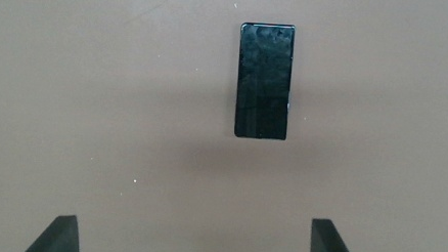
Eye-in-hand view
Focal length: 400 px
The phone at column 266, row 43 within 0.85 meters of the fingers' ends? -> Yes.
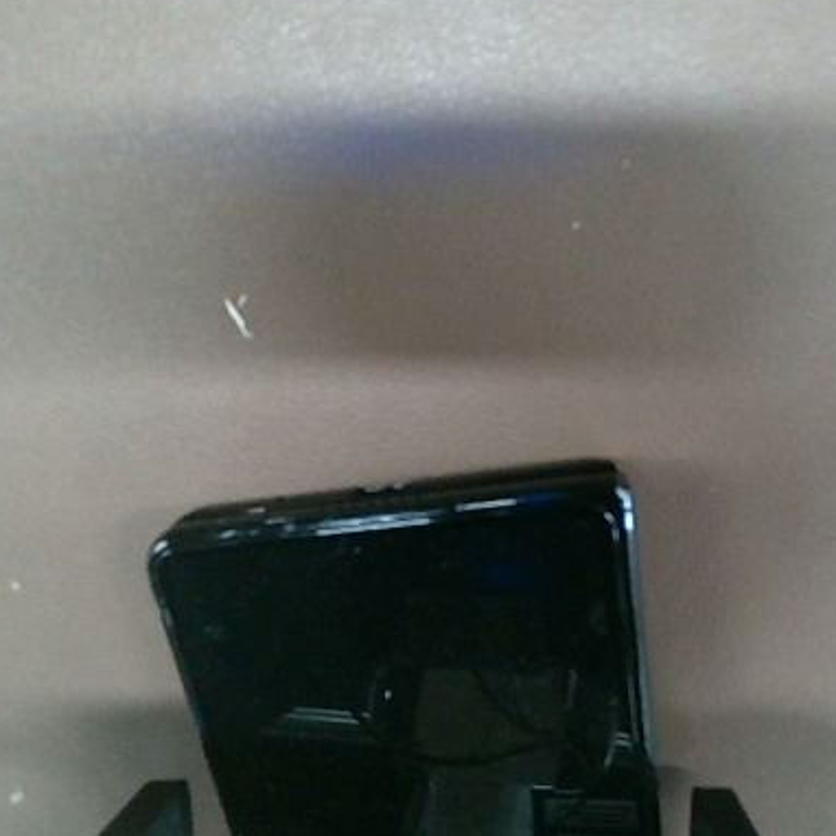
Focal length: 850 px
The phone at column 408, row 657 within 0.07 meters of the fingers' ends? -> Yes.
